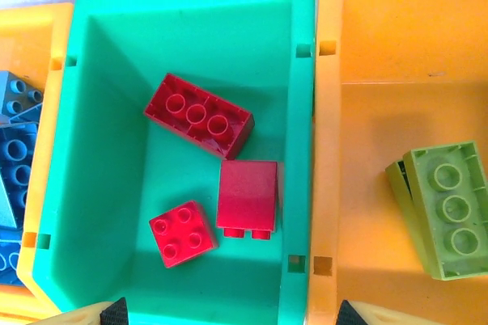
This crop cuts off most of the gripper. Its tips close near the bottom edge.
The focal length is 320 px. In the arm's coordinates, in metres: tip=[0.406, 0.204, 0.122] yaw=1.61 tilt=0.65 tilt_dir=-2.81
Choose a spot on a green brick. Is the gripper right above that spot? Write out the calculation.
Green brick: pixel (446, 212)
Where the gripper would land: (267, 283)
Gap right in the picture: about 0.092 m
Gap up in the picture: about 0.037 m
Picture right, in the arm's axes = (cos(yaw), sin(yaw)) = (cos(1.61), sin(1.61)) = (-0.039, 0.999)
Picture up, in the arm's axes = (-sin(yaw), cos(yaw)) = (-0.999, -0.039)
Move = gap right * picture right + gap up * picture up = 0.092 * (-0.039, 0.999) + 0.037 * (-0.999, -0.039) = (-0.041, 0.090) m
New position = tip + move = (0.406, 0.204) + (-0.041, 0.090) = (0.365, 0.294) m
Distance to move = sqrt((-0.041)^2 + 0.090^2) = 0.099 m
Lined up (within 0.02 m)? 0.099 >= 0.02, so no
